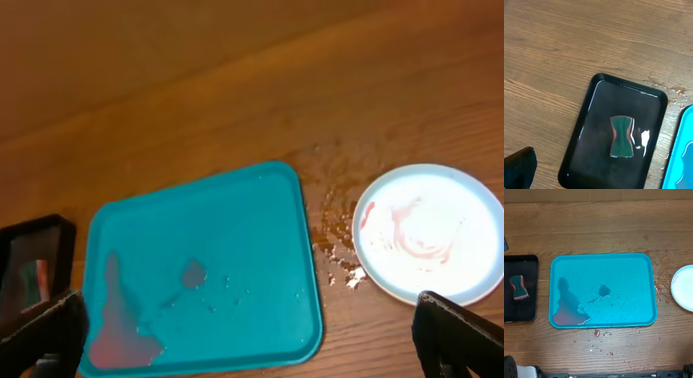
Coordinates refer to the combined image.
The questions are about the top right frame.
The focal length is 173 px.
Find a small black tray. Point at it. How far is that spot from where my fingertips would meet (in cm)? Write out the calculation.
Where the fingertips would meet: at (617, 156), depth ≈ 9.5 cm
Small black tray: at (592, 143), depth ≈ 41.9 cm
Forward = object depth − fingertip depth = 41.9 − 9.5 = 32.4 cm
Right of the fingertips ≈ -6.4 cm
Down from the fingertips ≈ 8.2 cm
Distance = √(forward² + right² + down²) = √(32.4² + (-6.4)² + 8.2²) = 34.0 cm
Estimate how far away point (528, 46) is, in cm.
48.0
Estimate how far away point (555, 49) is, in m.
0.474
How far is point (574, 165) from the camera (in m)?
0.411
